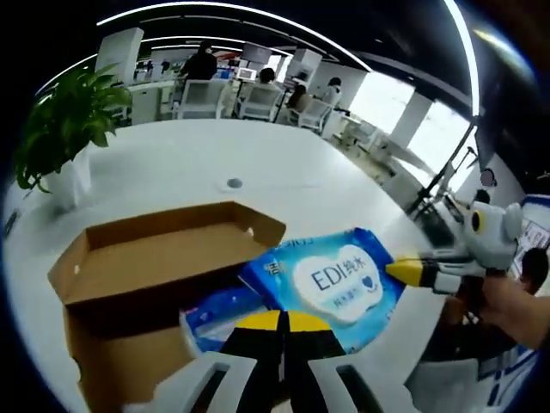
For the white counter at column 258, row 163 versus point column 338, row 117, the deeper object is point column 338, row 117.
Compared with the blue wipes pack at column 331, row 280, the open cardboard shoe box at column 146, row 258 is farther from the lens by 0.060 m.
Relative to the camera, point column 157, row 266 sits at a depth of 0.184 m.
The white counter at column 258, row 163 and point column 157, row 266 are 0.448 m apart.
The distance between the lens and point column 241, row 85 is 2.398 m.
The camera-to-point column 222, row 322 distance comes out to 0.176 m.
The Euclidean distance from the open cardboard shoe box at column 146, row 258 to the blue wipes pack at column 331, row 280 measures 0.238 m.
